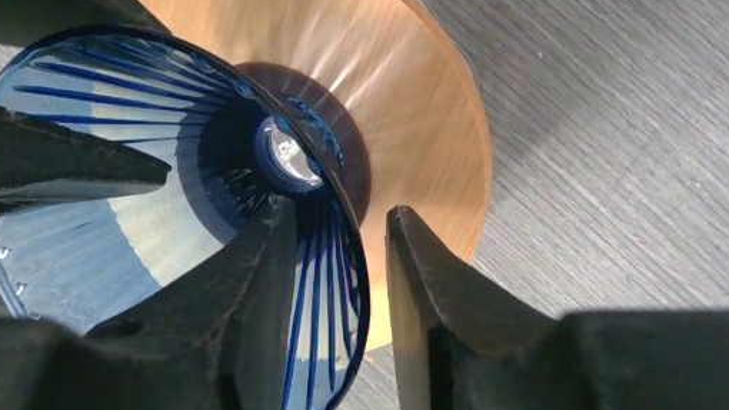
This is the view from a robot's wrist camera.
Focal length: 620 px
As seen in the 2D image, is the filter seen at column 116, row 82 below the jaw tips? No.
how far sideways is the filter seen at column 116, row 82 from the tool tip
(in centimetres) About 4.9 centimetres left, I think.
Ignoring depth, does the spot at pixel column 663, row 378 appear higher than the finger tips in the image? No.
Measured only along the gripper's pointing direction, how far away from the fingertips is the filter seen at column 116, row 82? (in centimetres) 1.5 centimetres ahead.
